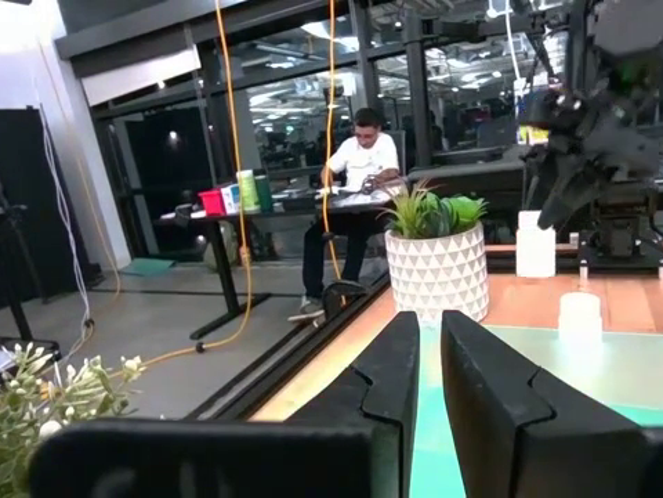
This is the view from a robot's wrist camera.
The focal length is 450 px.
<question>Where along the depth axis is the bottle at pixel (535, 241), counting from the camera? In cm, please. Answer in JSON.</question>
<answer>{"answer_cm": 48.0}</answer>
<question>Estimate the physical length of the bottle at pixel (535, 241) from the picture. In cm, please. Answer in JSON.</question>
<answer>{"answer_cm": 7.0}</answer>
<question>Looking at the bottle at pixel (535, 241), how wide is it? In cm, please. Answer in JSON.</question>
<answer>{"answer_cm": 4.1}</answer>
